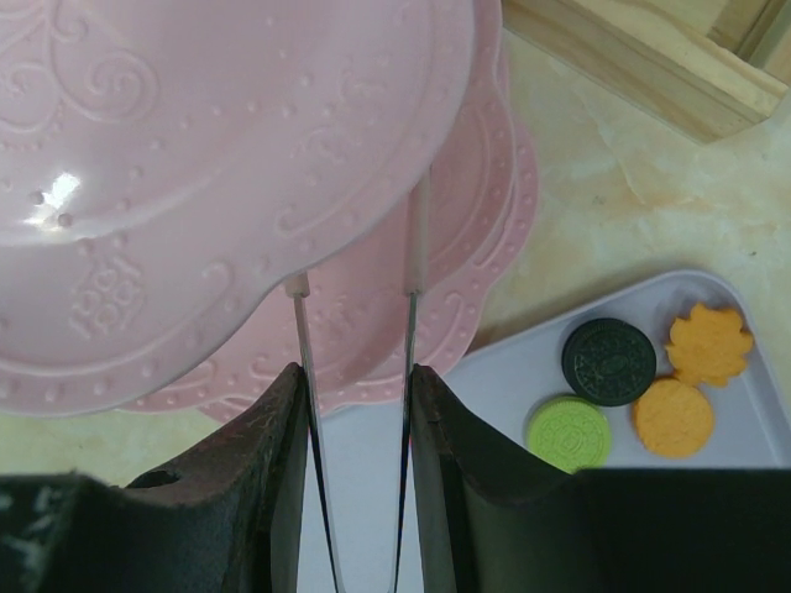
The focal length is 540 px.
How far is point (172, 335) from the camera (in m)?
0.078
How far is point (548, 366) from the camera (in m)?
0.288
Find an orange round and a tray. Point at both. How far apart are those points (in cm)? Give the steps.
Orange round: at (672, 414), depth ~ 27.9 cm
Tray: at (504, 379), depth ~ 29.0 cm
Gap across the image ~ 8.8 cm
Depth gap = 29.0 - 27.9 = 1.1 cm
Distance = sqrt(gap across the image**2 + depth gap**2) = sqrt(8.8**2 + 1.1**2) = 8.9 cm
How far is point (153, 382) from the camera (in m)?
0.077
